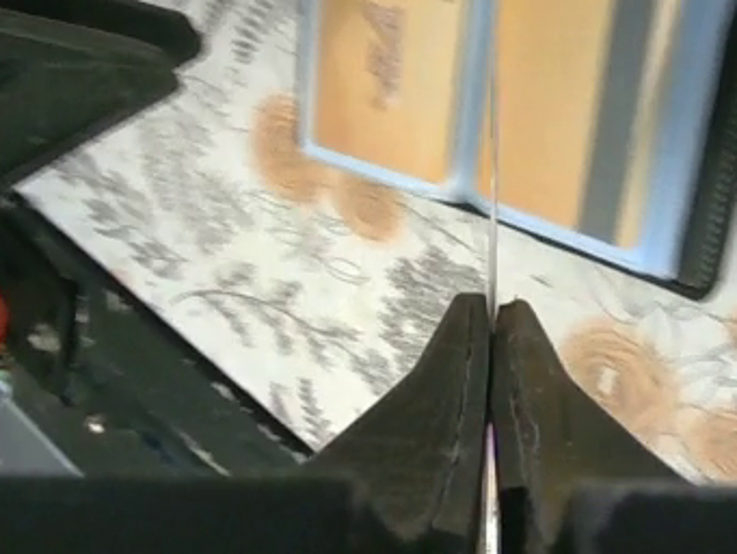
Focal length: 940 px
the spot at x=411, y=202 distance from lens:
31.5 centimeters.
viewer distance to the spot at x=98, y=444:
50.1 centimeters.
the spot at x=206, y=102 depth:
37.3 centimeters.
